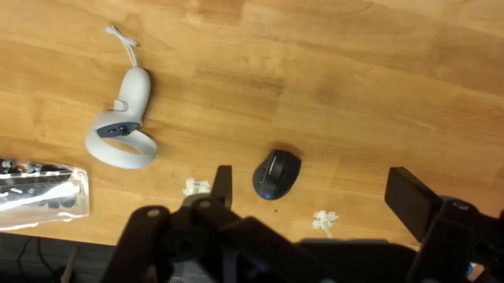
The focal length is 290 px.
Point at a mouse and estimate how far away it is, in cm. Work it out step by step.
Position in the image: (275, 175)
Edges: (259, 196), (294, 155)
Size in the image = sqrt((294 - 259)**2 + (196 - 155)**2) = 54 px
Actual size ~ 9.1 cm
Distance = focal length * actual size / size in the image = 290 * 9.1 / 54 = 48.9 cm
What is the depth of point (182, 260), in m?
0.116
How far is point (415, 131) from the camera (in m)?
0.475
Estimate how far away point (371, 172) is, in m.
0.511
